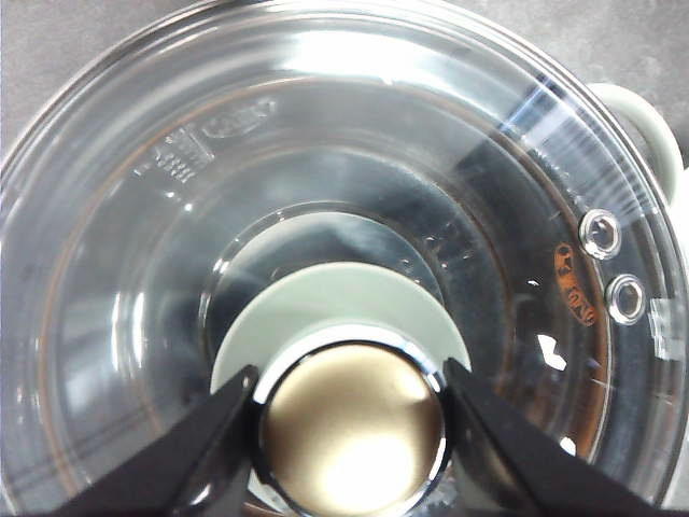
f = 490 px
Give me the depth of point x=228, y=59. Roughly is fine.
approximately 16 centimetres
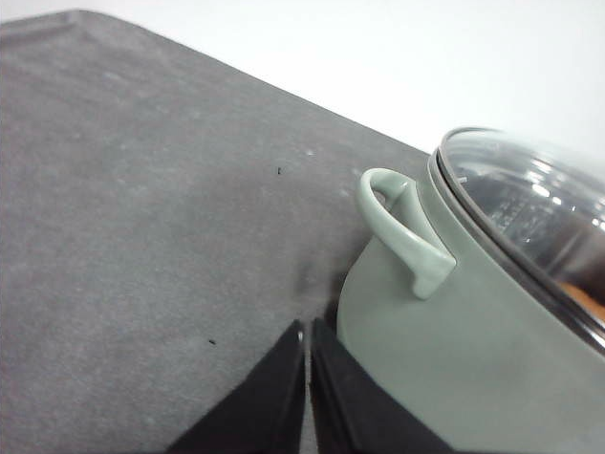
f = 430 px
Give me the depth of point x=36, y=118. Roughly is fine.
approximately 38 centimetres
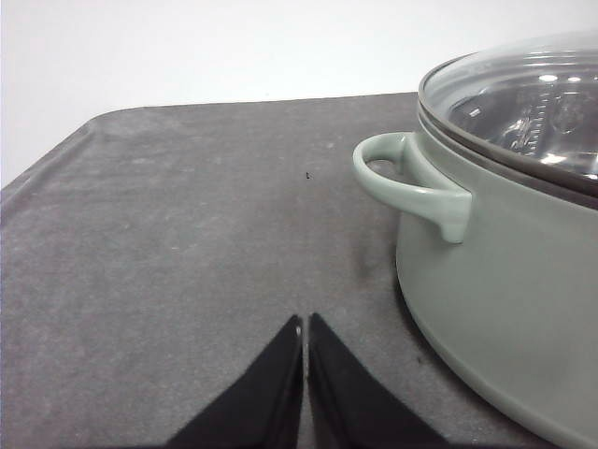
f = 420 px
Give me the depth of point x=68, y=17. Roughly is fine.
approximately 66 centimetres
